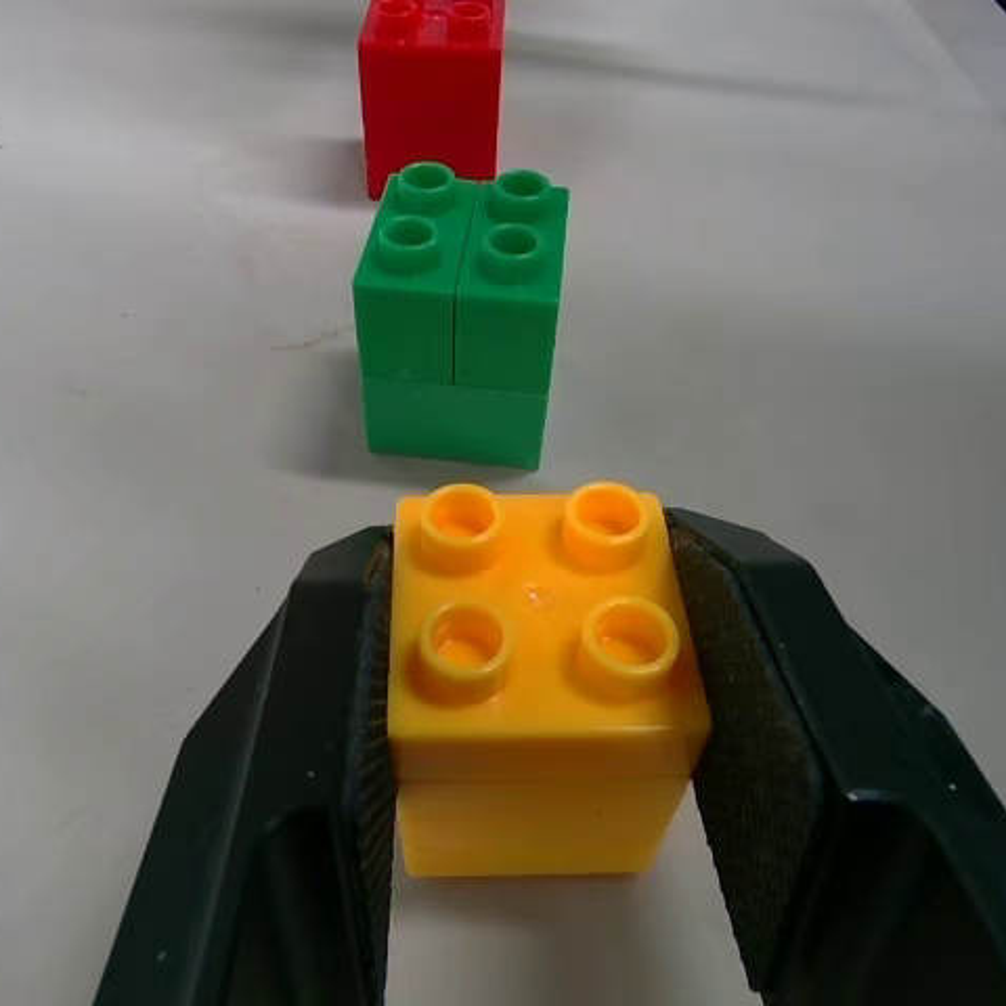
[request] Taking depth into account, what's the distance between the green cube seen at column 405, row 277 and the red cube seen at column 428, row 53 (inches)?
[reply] About 3in apart.
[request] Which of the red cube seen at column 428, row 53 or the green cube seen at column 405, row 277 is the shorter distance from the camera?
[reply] The green cube sits closer.
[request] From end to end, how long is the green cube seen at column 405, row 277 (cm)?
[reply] Maybe 4cm.
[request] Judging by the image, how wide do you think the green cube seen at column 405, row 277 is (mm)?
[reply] It measures about 15mm.
